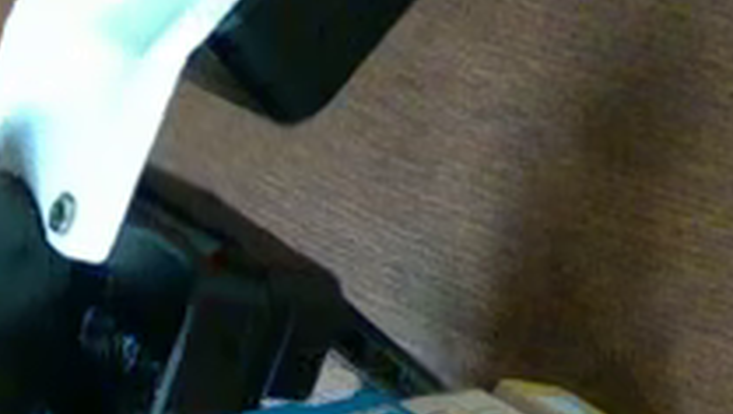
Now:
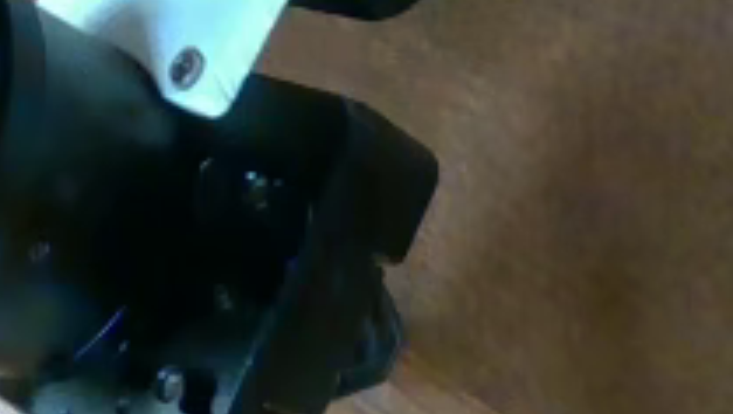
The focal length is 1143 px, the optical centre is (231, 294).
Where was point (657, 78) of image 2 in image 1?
out of view
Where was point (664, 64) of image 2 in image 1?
out of view
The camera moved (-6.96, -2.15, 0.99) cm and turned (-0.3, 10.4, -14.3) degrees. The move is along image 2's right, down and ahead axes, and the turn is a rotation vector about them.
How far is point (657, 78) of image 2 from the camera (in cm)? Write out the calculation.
Same point in image 1: out of view, so can't triangulate
Depth by eye ≈ 26.3 cm
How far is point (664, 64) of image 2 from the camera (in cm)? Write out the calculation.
Same point in image 1: out of view, so can't triangulate
Depth by eye ≈ 26.2 cm
